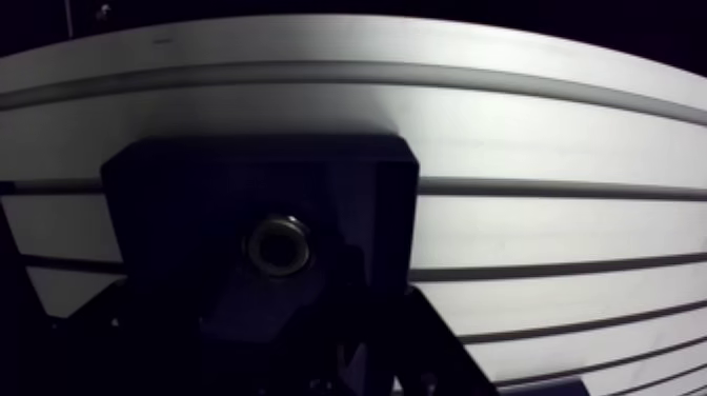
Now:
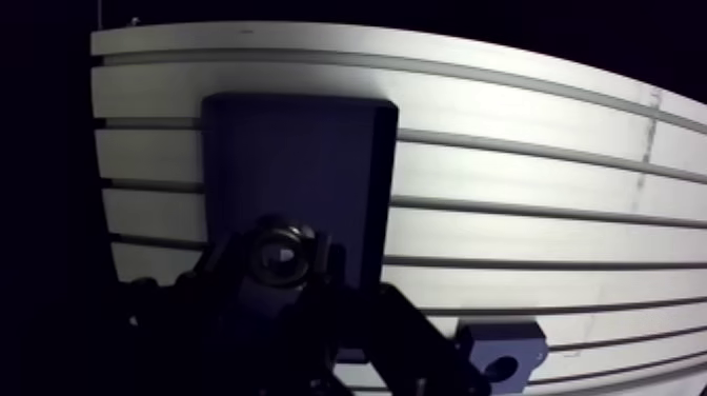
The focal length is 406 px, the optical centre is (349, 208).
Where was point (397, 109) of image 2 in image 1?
[415, 160]
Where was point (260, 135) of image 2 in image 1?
[203, 201]
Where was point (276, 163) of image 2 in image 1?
[232, 239]
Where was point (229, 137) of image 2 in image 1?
[161, 205]
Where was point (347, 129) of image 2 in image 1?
[334, 184]
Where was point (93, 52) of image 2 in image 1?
out of view
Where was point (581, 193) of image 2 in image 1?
[651, 237]
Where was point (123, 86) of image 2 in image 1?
[21, 138]
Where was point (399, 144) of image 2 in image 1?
[420, 201]
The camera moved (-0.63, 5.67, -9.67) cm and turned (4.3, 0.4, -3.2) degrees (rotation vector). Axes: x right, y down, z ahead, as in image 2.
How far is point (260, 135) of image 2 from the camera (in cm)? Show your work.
In image 1: (203, 201)
Lens distortion: too large to triangulate
Depth ≈ 27.1 cm
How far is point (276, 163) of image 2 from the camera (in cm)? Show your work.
In image 1: (232, 239)
Lens distortion: small
Corrected for the turn = (232, 239) rotated by (-4.3, -0.4, 3.2) degrees = (226, 263)
Parallax in y = 263 - 163 = 100 px
Pixels from centre = 263 - 208 = 55 px
Depth = (focal length * move down - pixels from centre * move ahead) / parallax = (406 * 5.67 - 55 * (-9.67)) / 100 = (2302.02 - (-531.85)) / 100 = 2833.87 / 100 = 28.3 cm
